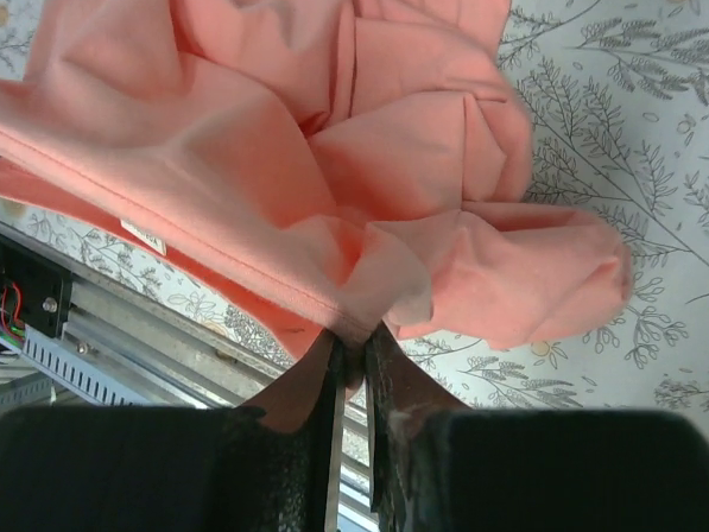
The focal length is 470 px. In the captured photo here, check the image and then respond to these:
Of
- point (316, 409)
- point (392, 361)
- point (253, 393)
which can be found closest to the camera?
point (316, 409)

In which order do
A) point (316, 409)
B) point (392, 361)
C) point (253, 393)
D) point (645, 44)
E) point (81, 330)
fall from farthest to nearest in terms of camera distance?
point (81, 330) > point (253, 393) > point (645, 44) > point (392, 361) > point (316, 409)

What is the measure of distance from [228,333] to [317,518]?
312 mm

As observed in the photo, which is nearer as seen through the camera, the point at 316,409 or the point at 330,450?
the point at 316,409

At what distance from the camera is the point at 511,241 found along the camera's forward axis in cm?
21.5

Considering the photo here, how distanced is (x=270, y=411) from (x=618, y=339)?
253mm

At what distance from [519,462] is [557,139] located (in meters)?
0.27

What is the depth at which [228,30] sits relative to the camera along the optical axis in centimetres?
26.5

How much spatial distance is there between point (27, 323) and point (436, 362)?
40.2 cm

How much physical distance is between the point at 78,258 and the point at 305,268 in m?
0.37

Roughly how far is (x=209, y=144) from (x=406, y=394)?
0.16 metres

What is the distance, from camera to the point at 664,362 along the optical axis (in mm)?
258

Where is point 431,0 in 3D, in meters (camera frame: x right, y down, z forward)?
(0.046, -0.158, 0.273)

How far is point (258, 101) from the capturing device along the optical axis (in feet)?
0.77

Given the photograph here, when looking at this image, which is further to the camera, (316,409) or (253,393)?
(253,393)

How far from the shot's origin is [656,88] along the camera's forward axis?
24.2 centimetres

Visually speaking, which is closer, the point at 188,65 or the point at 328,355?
the point at 328,355

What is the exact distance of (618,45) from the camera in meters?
0.24

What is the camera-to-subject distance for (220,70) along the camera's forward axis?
256 mm

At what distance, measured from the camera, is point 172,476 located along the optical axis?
0.03 m

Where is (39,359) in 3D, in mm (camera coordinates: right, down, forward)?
(-320, 95, 470)

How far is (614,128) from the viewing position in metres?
0.25

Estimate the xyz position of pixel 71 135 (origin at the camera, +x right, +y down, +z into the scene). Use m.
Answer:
(-0.116, -0.053, 0.189)
